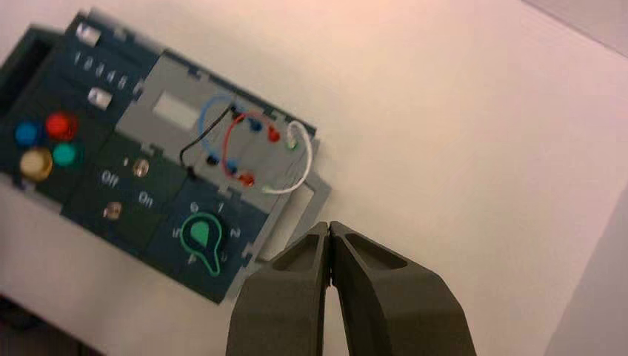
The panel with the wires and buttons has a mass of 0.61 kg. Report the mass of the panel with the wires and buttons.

The panel has a mass of 0.61 kg.

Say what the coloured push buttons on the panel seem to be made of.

They seem to be made of plastic.

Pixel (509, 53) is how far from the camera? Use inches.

18.2 inches

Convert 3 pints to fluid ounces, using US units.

48 fluid ounces

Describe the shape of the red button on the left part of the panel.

Round

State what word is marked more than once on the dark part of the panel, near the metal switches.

The word "On" is marked in white by the switches.

